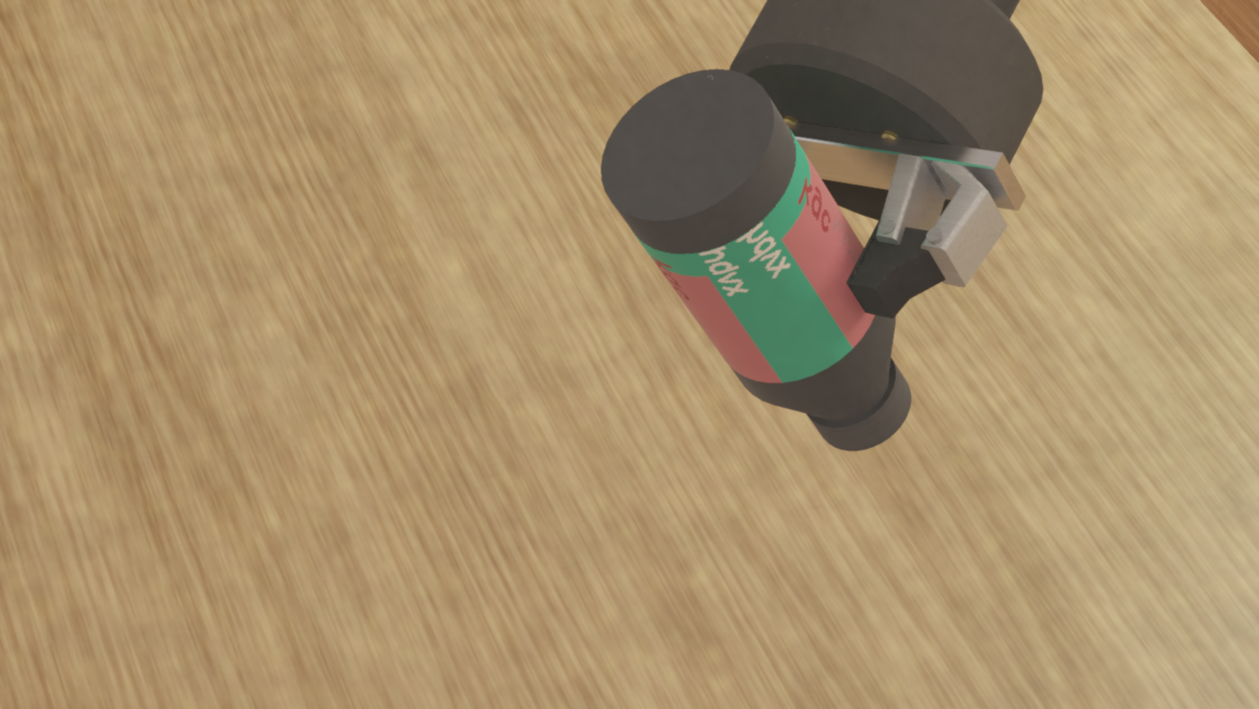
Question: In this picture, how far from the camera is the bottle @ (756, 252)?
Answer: 0.74 metres

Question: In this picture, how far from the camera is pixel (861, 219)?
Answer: 2.47 metres

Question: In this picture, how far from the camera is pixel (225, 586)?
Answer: 2.10 metres

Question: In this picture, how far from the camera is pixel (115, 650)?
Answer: 2.05 metres

